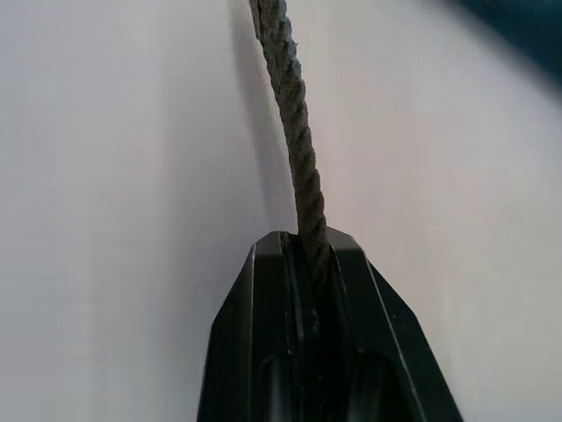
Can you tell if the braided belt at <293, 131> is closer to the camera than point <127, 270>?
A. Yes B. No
A
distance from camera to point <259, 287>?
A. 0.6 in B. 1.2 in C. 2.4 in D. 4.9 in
C
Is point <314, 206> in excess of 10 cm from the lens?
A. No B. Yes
A
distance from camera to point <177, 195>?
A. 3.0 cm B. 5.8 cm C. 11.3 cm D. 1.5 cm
C
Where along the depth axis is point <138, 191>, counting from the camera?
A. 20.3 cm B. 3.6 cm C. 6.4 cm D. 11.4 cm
D
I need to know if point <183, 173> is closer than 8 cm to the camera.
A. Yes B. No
B
